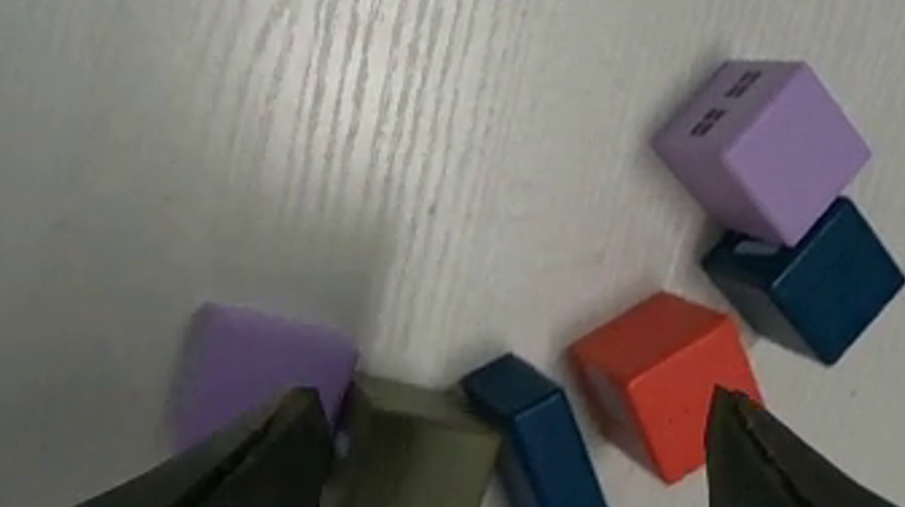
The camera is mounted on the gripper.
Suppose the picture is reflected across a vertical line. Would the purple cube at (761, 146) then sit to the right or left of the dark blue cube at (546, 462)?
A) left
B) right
A
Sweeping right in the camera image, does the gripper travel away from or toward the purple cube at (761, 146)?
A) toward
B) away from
A
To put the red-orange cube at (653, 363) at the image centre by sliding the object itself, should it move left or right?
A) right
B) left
B
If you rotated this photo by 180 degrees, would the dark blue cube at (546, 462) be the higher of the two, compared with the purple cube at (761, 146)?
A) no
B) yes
B
